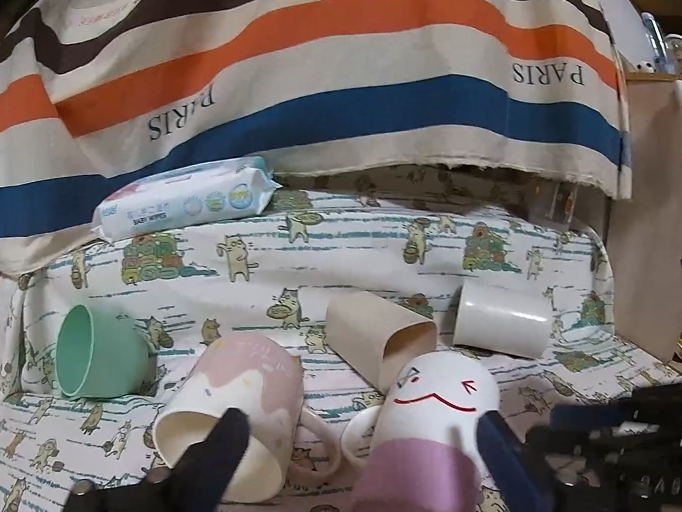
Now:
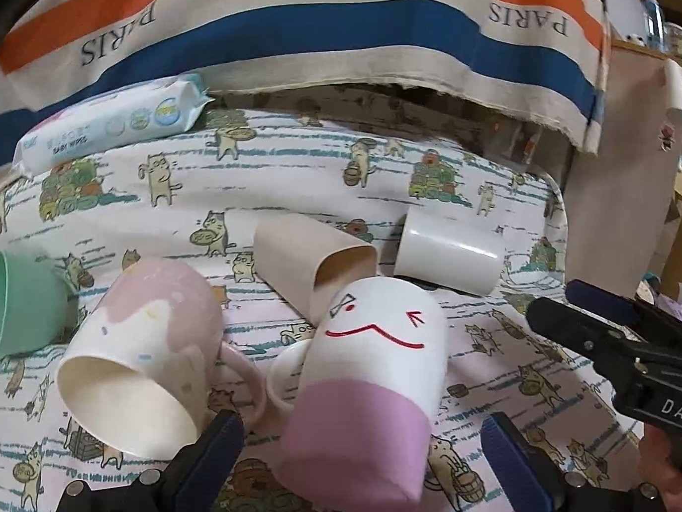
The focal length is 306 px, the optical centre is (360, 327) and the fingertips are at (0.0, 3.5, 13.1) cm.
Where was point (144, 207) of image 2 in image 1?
[223, 282]
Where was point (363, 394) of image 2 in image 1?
[425, 450]
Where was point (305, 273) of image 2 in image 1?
[375, 347]
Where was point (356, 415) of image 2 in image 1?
[418, 468]
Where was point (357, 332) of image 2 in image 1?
[421, 400]
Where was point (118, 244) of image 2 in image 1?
[199, 312]
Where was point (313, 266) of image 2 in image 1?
[381, 342]
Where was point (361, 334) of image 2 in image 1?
[424, 401]
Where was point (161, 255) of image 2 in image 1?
[240, 325]
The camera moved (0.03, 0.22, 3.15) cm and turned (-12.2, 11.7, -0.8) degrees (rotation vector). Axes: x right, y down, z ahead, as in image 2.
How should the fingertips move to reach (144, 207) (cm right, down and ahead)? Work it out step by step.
Same point in image 1: (223, 282)
Lens distortion: too large to triangulate
Depth by eye ≈ 21.2 cm
Right of the camera ≈ -19.7 cm
Down from the camera ≈ -10.9 cm
Offset = (right, down, depth) - fingertips = (-19.7, -10.9, 21.2) - (0.0, 3.5, 13.1) = (-19.7, -14.4, 8.1) cm
Between the fingers? no
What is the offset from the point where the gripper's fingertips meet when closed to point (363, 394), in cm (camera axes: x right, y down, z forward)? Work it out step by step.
Same point in image 1: (425, 450)
Lens distortion: too large to triangulate
Depth by eye ≈ 11.5 cm
Right of the camera = (x - centre x) * depth / focal length = (363 - 360) * 11.5 / 306 = 0.1 cm
Down from the camera = (y - centre y) * depth / focal length = (394 - 327) * 11.5 / 306 = 2.5 cm
Offset = (right, down, depth) - fingertips = (0.1, 2.5, 11.5) - (0.0, 3.5, 13.1) = (0.1, -1.0, -1.6) cm
Between the fingers? maybe
